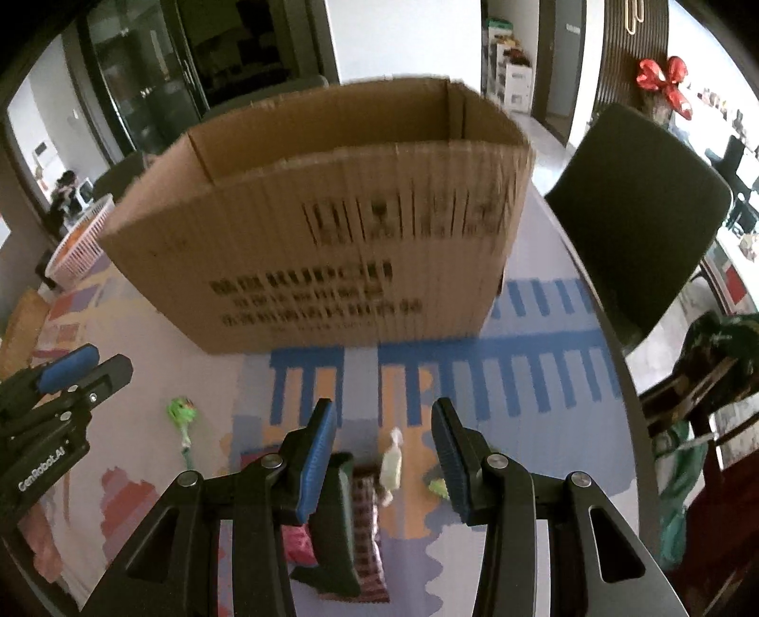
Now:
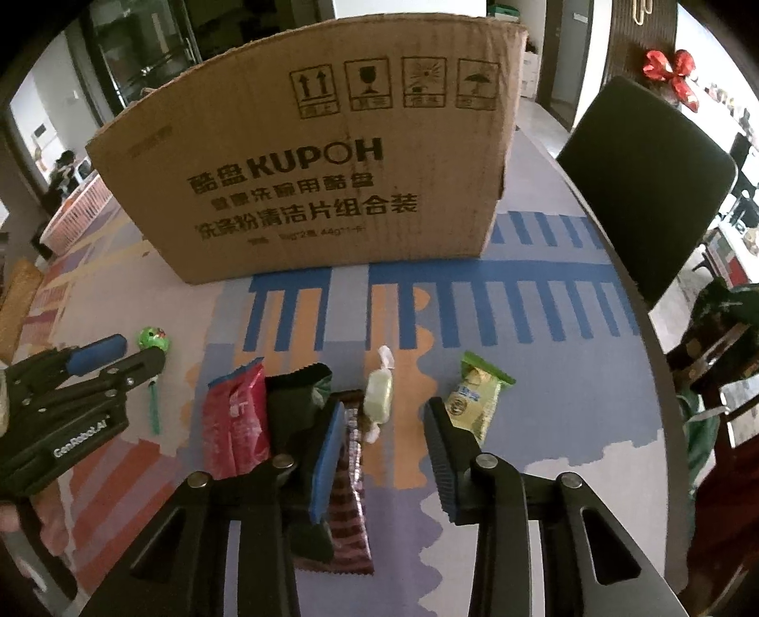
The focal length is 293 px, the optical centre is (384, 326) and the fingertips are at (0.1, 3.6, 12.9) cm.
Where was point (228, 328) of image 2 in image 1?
[254, 402]
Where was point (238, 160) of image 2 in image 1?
[257, 272]
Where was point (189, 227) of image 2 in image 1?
[211, 315]
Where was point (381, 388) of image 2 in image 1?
[393, 464]
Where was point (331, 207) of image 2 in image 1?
[345, 310]
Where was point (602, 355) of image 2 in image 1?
[584, 420]
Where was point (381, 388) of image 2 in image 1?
[393, 465]
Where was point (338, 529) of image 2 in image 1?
[362, 571]
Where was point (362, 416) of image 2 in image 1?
[377, 485]
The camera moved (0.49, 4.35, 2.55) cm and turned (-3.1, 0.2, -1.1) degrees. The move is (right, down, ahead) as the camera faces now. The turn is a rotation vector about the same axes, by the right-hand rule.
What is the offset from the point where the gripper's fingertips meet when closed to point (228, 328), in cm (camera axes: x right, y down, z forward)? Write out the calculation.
In image 1: (254, 402)
Lens distortion: too large to triangulate
Depth ~ 18.1 cm
Right of the camera ~ -10.6 cm
Down from the camera ~ 0.1 cm
From the fingertips = (right, down, depth) - fingertips = (-10.6, 0.1, 18.1) - (0.1, 3.6, 12.9) = (-10.7, -3.5, 5.2) cm
If I closed now, would that point be between the fingertips? no
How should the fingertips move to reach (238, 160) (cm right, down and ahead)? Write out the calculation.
In image 1: (257, 272)
Lens distortion: too large to triangulate
Depth ~ 11.0 cm
Right of the camera ~ -6.9 cm
Down from the camera ~ -7.9 cm
From the fingertips = (right, down, depth) - fingertips = (-6.9, -7.9, 11.0) - (0.1, 3.6, 12.9) = (-7.0, -11.5, -1.9) cm
If I closed now, would that point be between the fingertips? no
